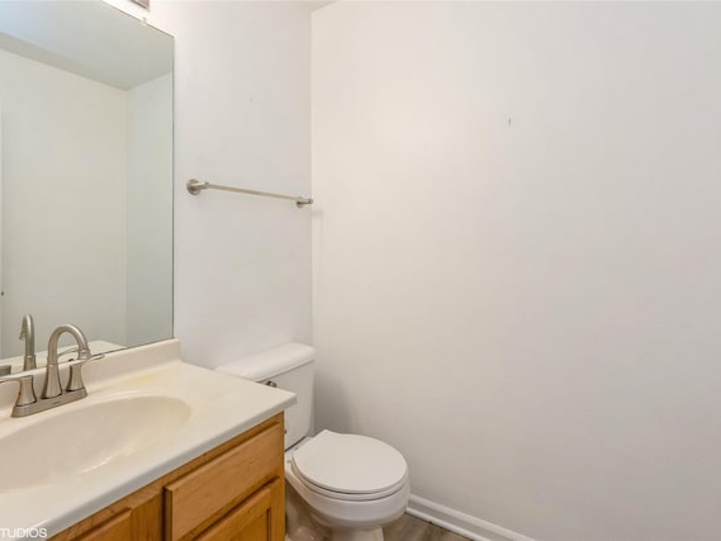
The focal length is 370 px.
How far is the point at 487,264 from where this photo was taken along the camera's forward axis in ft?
4.83

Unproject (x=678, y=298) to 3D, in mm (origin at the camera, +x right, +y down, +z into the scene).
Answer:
(1008, 88, 1198)

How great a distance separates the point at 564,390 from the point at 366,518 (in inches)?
32.5

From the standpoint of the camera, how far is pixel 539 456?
1410 mm

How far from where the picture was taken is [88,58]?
1052 millimetres

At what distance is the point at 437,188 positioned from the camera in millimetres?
1556

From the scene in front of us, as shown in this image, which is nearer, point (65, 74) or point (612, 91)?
point (65, 74)

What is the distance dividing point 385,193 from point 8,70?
1273 mm

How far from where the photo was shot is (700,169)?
116 cm

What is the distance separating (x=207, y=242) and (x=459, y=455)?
4.38ft

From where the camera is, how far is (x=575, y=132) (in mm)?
1316

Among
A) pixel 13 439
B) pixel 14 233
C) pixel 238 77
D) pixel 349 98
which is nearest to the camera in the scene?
pixel 13 439

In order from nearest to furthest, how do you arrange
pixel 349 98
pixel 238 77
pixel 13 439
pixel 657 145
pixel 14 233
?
pixel 13 439 → pixel 14 233 → pixel 657 145 → pixel 238 77 → pixel 349 98

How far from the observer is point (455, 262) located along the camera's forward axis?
1.53 m

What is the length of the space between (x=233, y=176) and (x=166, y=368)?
0.75m

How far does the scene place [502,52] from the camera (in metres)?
1.42

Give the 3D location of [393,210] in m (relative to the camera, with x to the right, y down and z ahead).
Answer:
(0.15, -0.27, 1.66)

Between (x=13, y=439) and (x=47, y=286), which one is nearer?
(x=13, y=439)

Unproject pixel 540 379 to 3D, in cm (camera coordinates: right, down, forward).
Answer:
(67, 41, 140)

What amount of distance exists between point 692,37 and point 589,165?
0.44 metres

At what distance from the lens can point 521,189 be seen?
1.41 meters

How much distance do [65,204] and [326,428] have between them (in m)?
1.50

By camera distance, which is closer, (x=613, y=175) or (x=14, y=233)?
(x=14, y=233)
